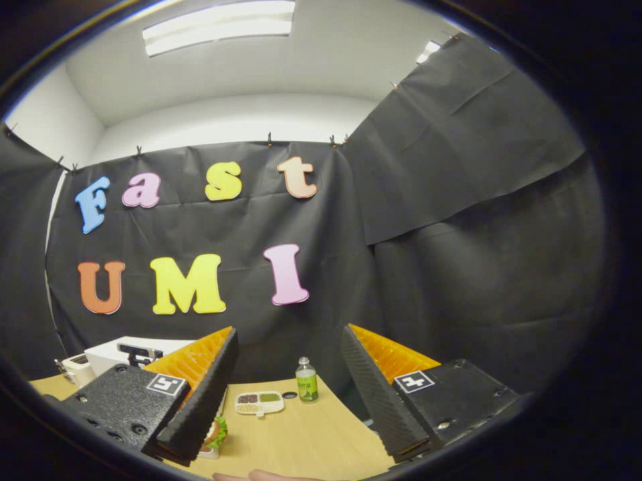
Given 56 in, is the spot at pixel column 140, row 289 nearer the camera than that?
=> Yes
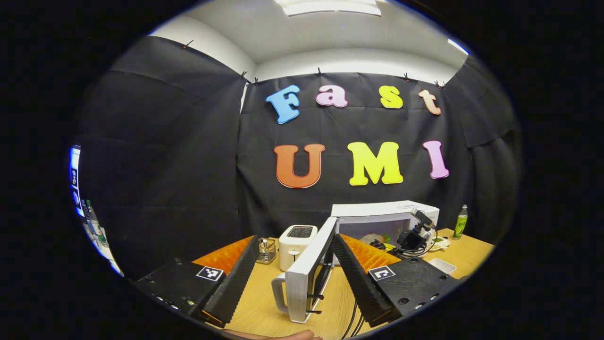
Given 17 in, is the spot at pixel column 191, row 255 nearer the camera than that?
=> No
